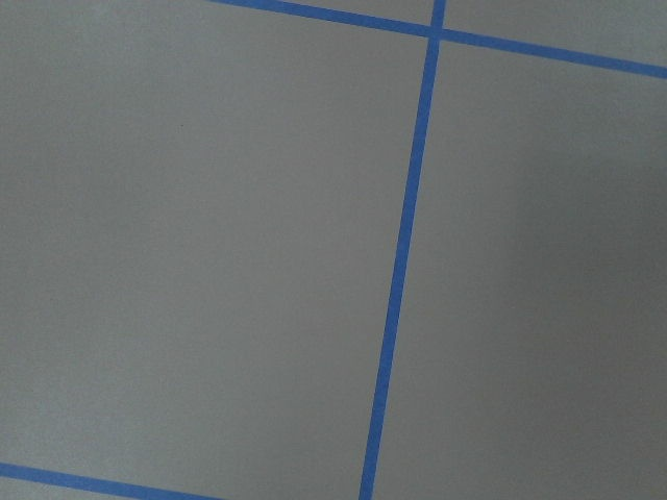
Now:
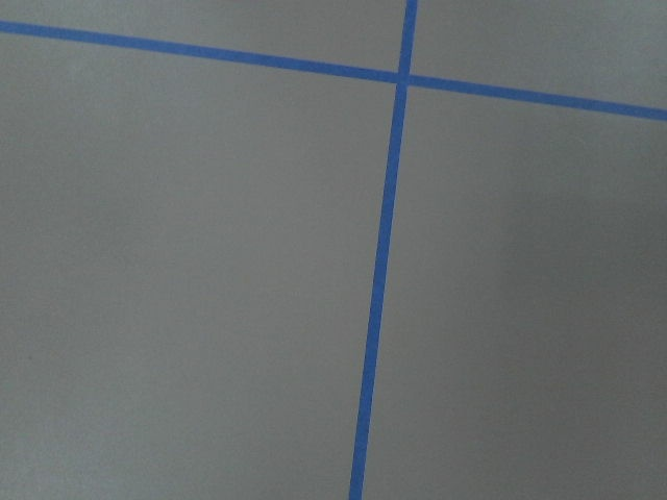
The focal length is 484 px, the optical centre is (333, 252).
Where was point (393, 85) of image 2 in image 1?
[425, 40]
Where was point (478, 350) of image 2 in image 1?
[501, 312]
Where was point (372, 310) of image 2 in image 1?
[395, 269]
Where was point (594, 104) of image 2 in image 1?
[631, 66]
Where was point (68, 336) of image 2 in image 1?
[88, 284]
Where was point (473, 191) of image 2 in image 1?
[503, 151]
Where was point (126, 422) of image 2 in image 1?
[145, 371]
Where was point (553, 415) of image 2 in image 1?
[574, 380]
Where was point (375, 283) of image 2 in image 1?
[399, 242]
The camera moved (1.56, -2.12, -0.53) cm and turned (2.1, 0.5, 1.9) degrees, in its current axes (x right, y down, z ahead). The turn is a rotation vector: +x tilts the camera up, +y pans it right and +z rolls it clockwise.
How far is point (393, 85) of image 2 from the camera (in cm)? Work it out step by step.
In image 1: (425, 40)
Lens distortion: small
With the camera's turn undone = (425, 40) rotated by (-2.1, -0.5, -1.9) degrees = (413, 58)
Parallax in y = 58 - 85 = -27 px
Pixels from centre = 58 - 252 = -194 px
Depth = (focal length * move down - pixels from centre * move ahead) / parallax = (484 * (-2.12) - (-194) * (-0.53)) / (-27) = (-1026.08 - 102.82) / (-27) = -1128.9 / (-27) = 41.8 cm
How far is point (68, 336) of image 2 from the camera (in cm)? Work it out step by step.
In image 1: (88, 284)
Lens distortion: small
With the camera's turn undone = (88, 284) rotated by (-2.1, -0.5, -1.9) degrees = (83, 310)
Parallax in y = 310 - 336 = -26 px
Pixels from centre = 310 - 252 = 58 px
Depth = (focal length * move down - pixels from centre * move ahead) / parallax = (484 * (-2.12) - 58 * (-0.53)) / (-26) = (-1026.08 - (-30.74)) / (-26) = -995.34 / (-26) = 38.3 cm
